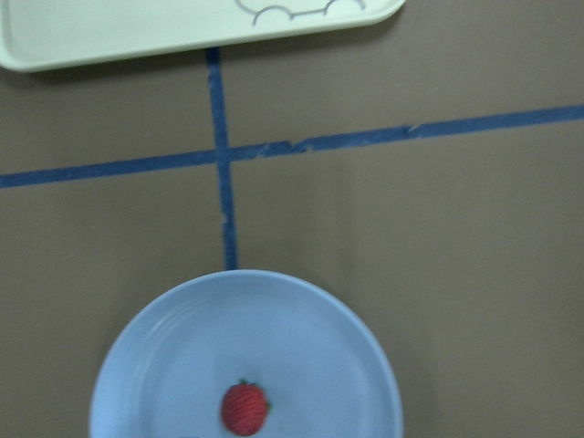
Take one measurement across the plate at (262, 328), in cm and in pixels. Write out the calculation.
Actual size ≈ 18.1 cm
Opposite edges: (108, 354), (383, 354)
Size in the image = 383 − 108 = 275 px
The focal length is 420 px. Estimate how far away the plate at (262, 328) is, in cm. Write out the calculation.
Depth = focal length × actual size ÷ size in the image = 420 × 18.1 ÷ 275 = 27.6 cm
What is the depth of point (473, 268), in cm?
28.7
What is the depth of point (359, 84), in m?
0.295
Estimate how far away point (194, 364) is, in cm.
29.4
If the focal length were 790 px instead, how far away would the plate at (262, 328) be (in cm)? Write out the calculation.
Depth = focal length × actual size ÷ size in the image = 790 × 18.1 ÷ 275 = 52.0 cm
